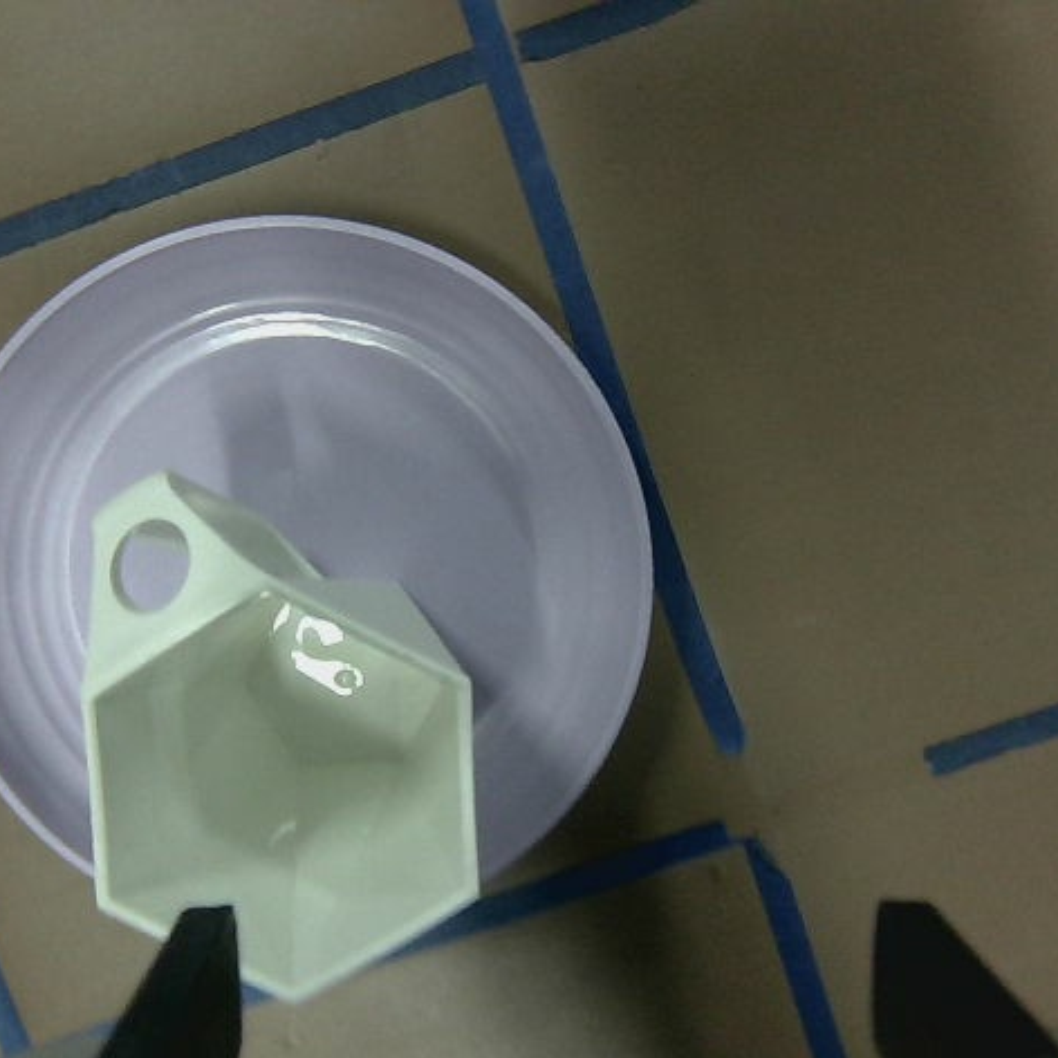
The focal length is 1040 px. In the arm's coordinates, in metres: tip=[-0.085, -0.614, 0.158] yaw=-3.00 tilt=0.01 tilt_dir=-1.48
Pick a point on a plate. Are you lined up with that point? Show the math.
Plate: pixel (498, 492)
Going straight down, the gripper lands at: (523, 691)
Offset right in the image ≈ -0.007 m
Offset up in the image ≈ 0.059 m
Image right, in the arm's axes = (cos(yaw), sin(yaw)) = (cos(-3.00), sin(-3.00)) = (-0.990, -0.141)
Image up, in the arm's axes = (-sin(yaw), cos(yaw)) = (0.141, -0.990)
Move = offset right · image right + offset up · image up = -0.007 · (-0.990, -0.141) + 0.059 · (0.141, -0.990) = (0.015, -0.057) m
Goal = tip + move = (-0.085, -0.614) + (0.015, -0.057) = (-0.070, -0.671) m
Length of the move = √(0.015² + (-0.057)²) = 0.059 m
Lined up (within 0.02 m)? 0.059 ≥ 0.02, so no
